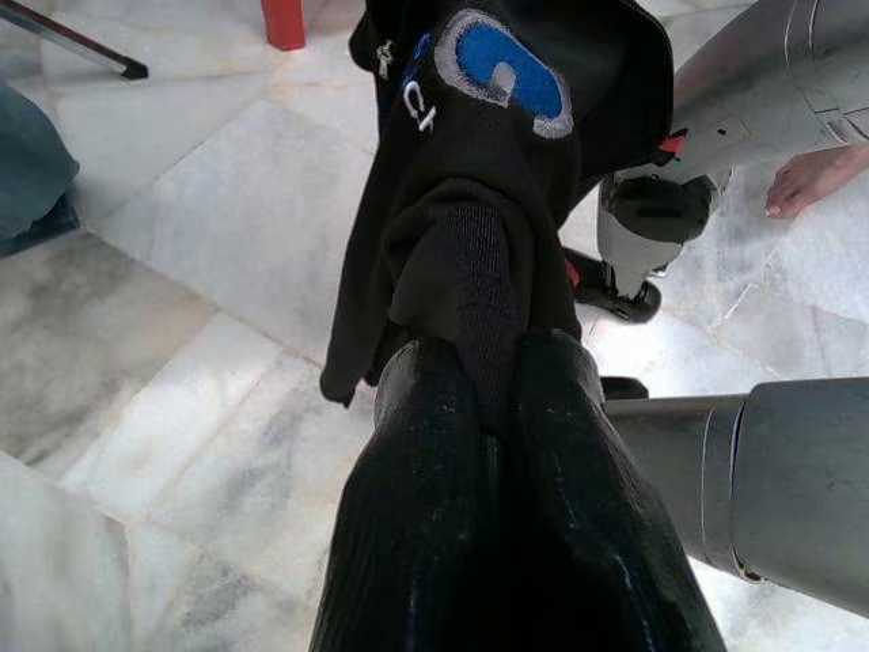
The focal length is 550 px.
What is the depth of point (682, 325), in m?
0.771
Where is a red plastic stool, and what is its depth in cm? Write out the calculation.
Location: (285, 26)
Edge pixels: (266, 25), (302, 22)
Span in the image = sqrt((302 - 266)^2 + (25 - 22)^2) = 36 px
Physical span ≈ 5.4 cm
Depth = focal length * physical span / span in the image = 550 * 5.4 / 36 = 82.5 cm
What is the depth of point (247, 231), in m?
0.767
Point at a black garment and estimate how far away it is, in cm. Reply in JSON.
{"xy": [454, 258], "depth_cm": 10.0}
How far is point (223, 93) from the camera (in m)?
0.821
